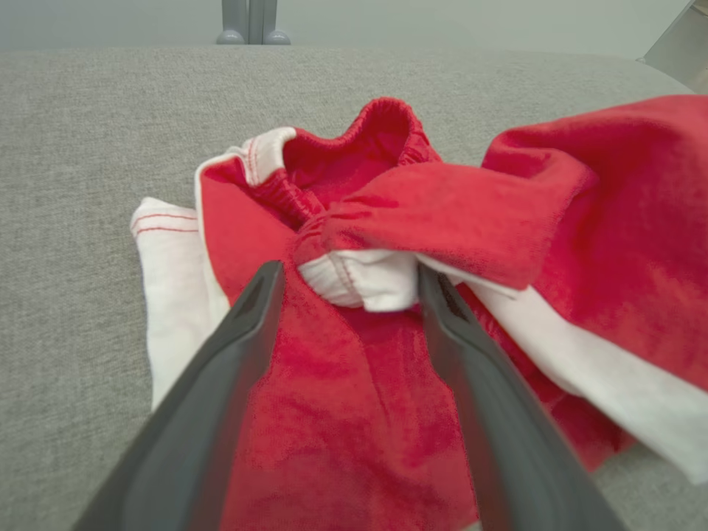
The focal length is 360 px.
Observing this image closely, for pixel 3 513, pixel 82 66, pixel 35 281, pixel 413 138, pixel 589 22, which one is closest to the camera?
pixel 3 513

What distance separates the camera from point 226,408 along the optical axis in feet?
0.22

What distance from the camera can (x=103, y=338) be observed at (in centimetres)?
11.1

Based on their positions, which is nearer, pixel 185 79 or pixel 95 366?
pixel 95 366

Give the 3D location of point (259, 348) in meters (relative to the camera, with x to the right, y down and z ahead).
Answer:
(-0.021, 0.019, 0.082)

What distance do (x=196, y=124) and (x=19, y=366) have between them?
0.13 m

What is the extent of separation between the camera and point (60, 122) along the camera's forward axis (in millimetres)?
157

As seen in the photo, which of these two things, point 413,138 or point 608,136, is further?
point 413,138

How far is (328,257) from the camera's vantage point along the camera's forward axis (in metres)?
0.10

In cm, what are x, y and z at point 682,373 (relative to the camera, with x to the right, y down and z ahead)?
(8.0, 2.6, 8.9)

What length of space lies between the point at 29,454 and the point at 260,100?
0.18m

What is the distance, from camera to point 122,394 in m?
0.10

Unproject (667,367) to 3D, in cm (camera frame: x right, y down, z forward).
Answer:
(7.8, 2.6, 9.1)

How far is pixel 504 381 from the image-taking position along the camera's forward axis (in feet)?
0.23

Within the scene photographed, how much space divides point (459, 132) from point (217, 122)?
0.473ft

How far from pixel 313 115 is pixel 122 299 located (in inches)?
5.48

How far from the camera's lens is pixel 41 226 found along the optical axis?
12.6cm

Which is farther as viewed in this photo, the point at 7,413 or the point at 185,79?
the point at 185,79

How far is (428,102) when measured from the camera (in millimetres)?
242

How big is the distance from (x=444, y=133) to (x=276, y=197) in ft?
0.46

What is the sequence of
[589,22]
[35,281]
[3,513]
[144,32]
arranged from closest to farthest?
[3,513], [35,281], [144,32], [589,22]

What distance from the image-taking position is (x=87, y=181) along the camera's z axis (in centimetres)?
14.1

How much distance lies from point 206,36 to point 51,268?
0.48m
